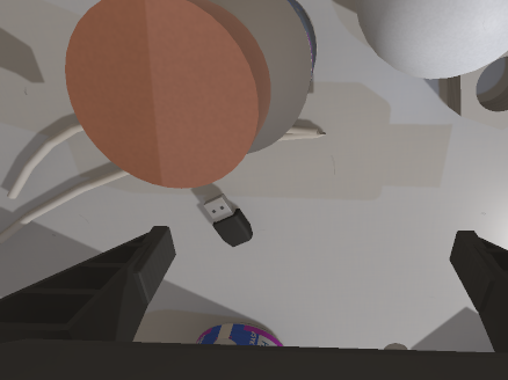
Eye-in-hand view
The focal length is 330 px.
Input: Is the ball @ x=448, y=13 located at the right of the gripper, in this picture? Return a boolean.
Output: True
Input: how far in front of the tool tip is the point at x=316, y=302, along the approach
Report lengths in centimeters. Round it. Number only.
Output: 5
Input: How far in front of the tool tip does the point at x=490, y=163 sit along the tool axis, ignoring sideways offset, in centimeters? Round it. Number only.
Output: 5
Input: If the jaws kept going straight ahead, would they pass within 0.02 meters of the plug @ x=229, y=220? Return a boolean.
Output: False
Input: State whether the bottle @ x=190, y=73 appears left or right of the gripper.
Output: left
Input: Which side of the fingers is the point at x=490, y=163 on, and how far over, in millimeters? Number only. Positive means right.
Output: +86
